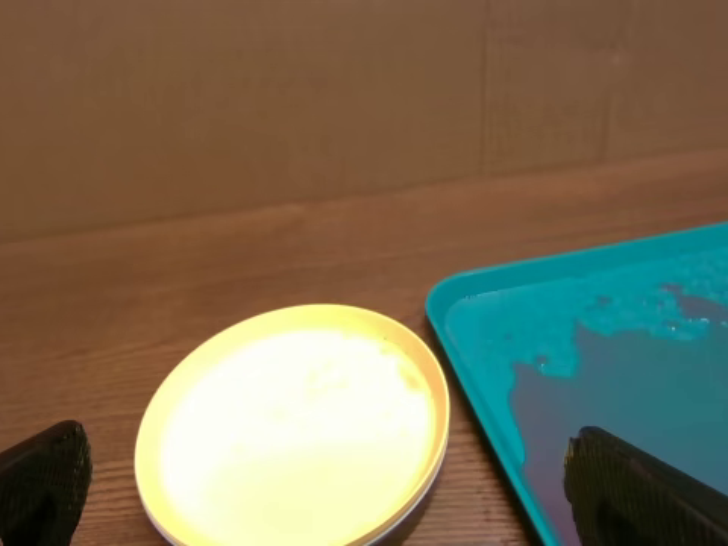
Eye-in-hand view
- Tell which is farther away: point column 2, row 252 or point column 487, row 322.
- point column 2, row 252
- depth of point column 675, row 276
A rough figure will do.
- 401 millimetres
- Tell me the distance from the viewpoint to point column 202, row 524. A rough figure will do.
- 246 millimetres
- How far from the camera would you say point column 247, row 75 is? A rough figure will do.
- 552 millimetres
